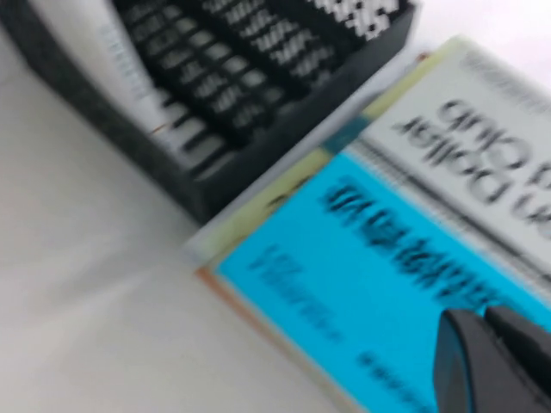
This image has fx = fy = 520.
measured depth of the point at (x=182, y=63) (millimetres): 491
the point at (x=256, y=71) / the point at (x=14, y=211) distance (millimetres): 267
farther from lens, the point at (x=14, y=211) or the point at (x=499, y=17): point at (x=499, y=17)
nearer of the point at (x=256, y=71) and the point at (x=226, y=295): point at (x=226, y=295)
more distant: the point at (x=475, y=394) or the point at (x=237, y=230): point at (x=237, y=230)
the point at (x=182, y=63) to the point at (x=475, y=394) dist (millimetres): 460
